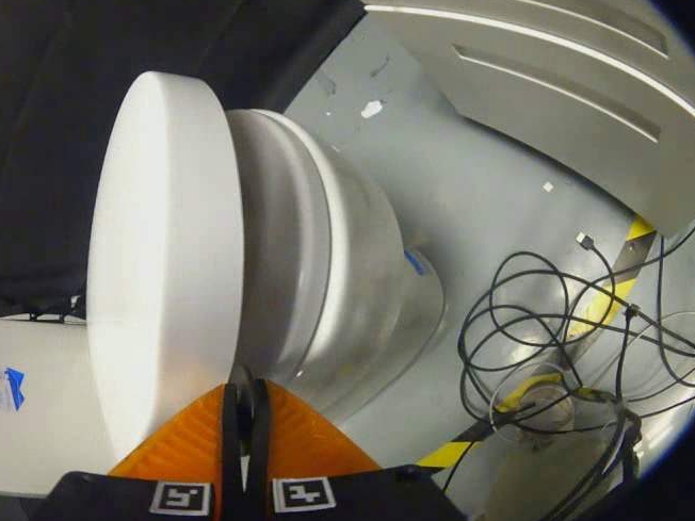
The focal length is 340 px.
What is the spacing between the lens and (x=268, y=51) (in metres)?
0.901

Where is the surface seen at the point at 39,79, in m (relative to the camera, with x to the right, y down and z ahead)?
(-0.719, -0.535, 0.468)

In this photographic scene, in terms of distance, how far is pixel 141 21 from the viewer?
55.8 cm

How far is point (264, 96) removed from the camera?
3.398 feet

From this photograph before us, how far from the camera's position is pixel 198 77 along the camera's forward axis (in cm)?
81.8

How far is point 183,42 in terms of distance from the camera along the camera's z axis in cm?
69.4

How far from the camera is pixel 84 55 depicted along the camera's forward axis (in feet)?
1.702

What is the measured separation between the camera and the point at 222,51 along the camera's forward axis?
0.800 metres

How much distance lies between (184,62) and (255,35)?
254mm

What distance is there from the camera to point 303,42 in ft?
3.100

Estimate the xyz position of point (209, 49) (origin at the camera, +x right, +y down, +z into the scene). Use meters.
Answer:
(-0.353, -0.719, 0.766)

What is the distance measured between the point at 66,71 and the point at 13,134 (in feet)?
0.791

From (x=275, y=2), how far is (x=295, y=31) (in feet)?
0.485

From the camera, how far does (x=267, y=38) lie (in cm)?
85.7

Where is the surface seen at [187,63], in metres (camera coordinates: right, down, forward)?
(-0.418, -0.663, 0.755)
